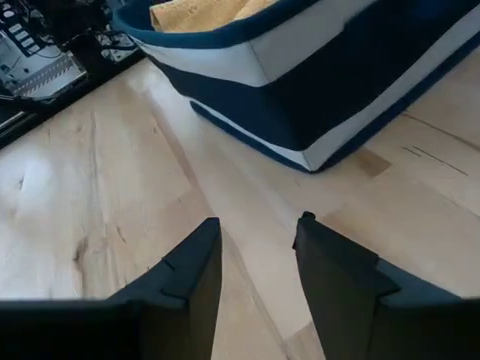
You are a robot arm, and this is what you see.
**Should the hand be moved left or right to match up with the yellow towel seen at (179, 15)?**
left

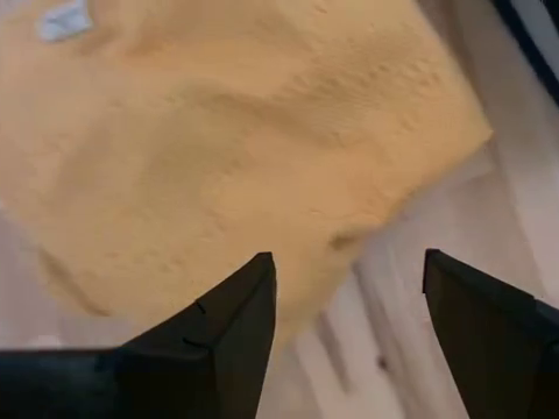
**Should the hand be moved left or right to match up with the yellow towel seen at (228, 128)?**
left

